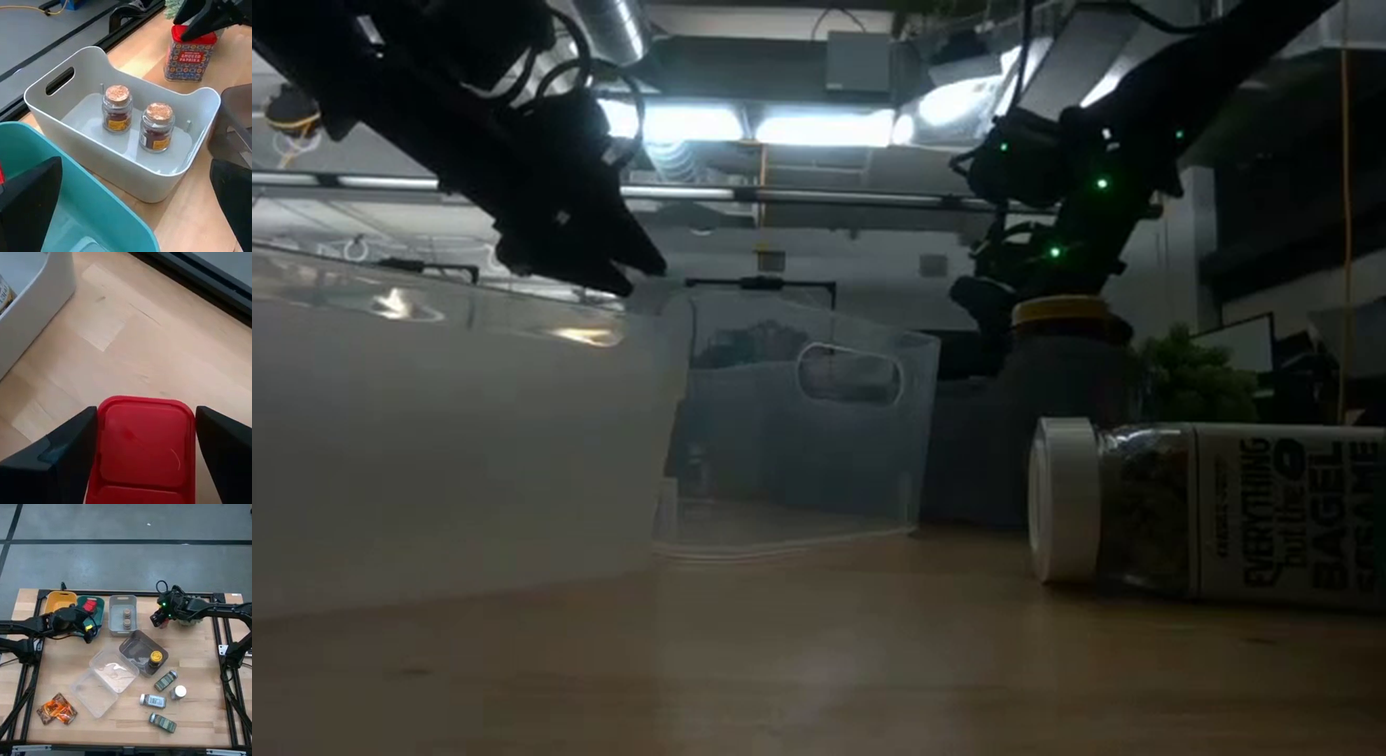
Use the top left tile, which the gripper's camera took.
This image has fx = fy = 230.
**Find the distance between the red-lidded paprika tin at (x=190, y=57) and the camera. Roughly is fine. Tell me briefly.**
Estimated at 375 mm.

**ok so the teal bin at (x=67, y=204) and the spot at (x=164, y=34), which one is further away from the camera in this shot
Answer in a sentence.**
The spot at (x=164, y=34) is more distant.

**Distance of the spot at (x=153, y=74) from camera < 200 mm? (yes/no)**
no

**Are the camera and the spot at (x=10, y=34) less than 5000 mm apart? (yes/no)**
yes

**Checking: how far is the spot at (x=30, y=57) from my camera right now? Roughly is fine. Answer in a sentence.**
It's 1920 mm away.

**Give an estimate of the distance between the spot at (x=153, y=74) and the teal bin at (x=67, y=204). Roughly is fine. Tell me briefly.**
Around 272 mm, point to point.

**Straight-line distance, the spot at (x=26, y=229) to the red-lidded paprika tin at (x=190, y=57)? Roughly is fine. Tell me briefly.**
Estimated: 363 mm.

